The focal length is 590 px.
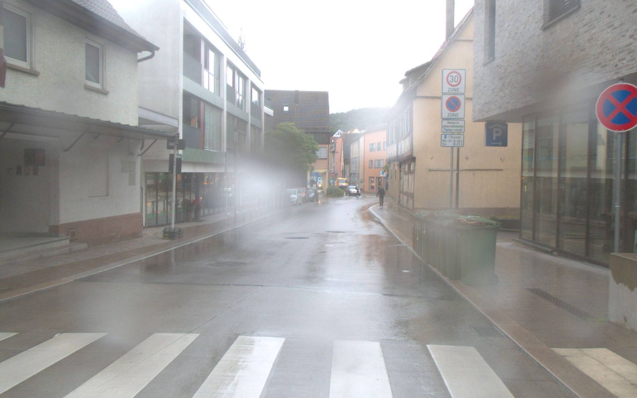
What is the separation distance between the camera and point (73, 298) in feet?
49.7

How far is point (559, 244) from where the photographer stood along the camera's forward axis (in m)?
14.5

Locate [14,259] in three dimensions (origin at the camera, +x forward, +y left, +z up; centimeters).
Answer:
(1248, 627, -118)

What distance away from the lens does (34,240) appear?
1450cm

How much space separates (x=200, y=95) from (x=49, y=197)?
14.2 metres

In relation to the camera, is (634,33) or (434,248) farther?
(434,248)

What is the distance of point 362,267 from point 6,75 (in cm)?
839

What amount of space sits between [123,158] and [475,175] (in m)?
18.3

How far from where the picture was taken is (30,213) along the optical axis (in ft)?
48.0

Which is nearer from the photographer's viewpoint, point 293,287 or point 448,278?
point 293,287

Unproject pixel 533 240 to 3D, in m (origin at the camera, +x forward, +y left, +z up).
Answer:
(16.33, -5.95, -1.10)

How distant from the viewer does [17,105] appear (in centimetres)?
1300

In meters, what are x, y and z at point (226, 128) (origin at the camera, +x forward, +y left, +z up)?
(33.83, 5.19, 3.81)

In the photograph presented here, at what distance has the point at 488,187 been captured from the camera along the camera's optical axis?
98.3 ft

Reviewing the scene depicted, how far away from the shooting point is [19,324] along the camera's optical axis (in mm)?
14552

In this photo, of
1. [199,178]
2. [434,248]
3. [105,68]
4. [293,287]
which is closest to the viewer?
[293,287]

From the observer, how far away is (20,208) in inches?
576

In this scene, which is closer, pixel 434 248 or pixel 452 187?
pixel 434 248

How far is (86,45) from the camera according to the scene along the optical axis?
52.4ft

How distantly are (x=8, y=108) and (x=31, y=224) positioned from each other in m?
4.40

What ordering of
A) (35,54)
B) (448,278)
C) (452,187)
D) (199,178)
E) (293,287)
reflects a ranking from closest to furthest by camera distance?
1. (293,287)
2. (448,278)
3. (35,54)
4. (452,187)
5. (199,178)

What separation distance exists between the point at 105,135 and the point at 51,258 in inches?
184

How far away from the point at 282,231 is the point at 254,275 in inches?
483
